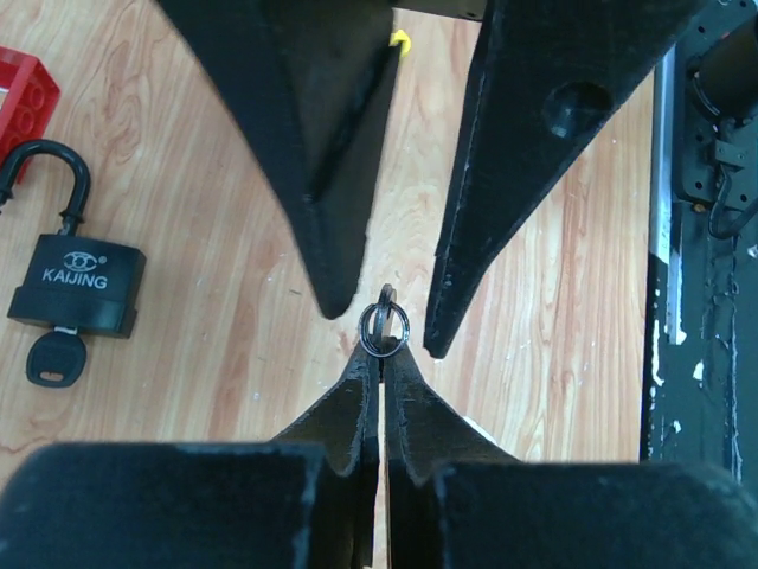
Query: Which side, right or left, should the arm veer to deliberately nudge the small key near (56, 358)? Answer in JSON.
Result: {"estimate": "left"}
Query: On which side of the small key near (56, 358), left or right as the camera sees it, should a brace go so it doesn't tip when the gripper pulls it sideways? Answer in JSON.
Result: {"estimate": "right"}
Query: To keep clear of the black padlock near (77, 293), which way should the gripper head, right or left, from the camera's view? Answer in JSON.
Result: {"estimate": "right"}
